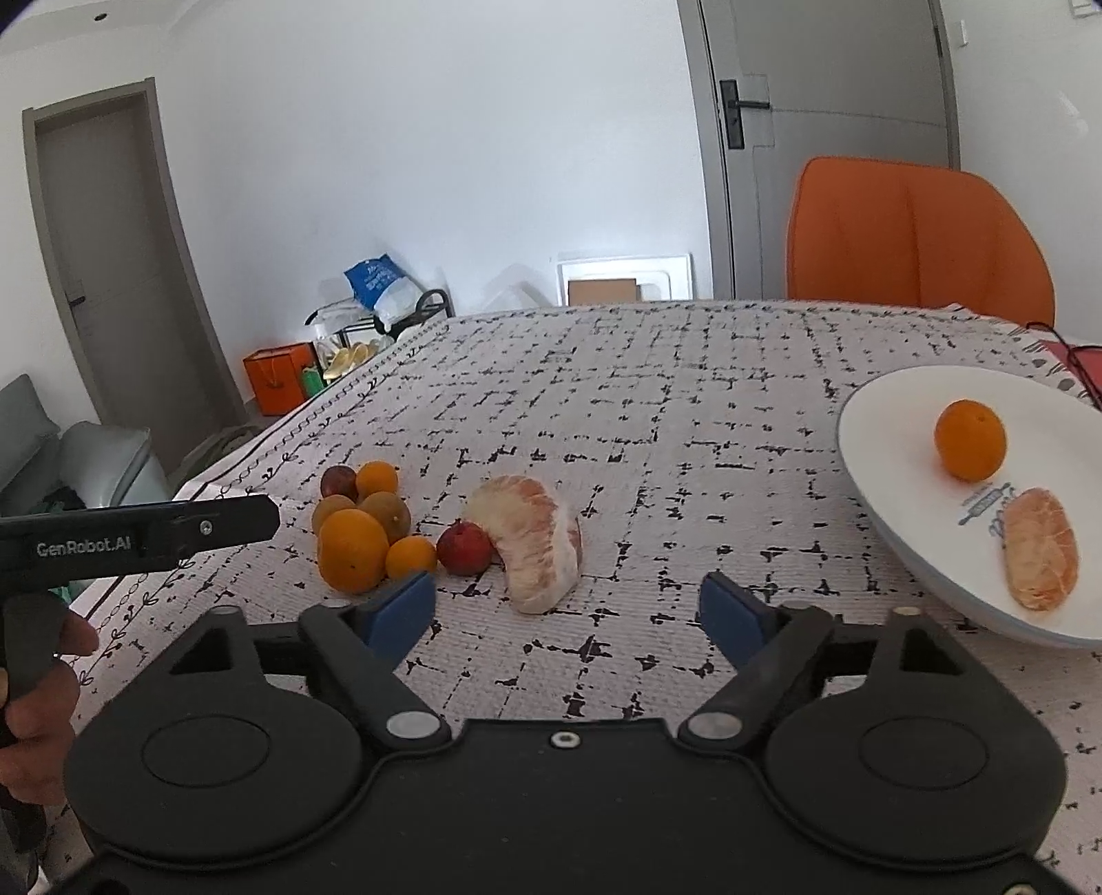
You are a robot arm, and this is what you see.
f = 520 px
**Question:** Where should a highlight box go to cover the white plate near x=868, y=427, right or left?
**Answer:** Right.

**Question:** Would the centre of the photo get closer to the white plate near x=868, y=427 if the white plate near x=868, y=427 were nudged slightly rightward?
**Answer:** No.

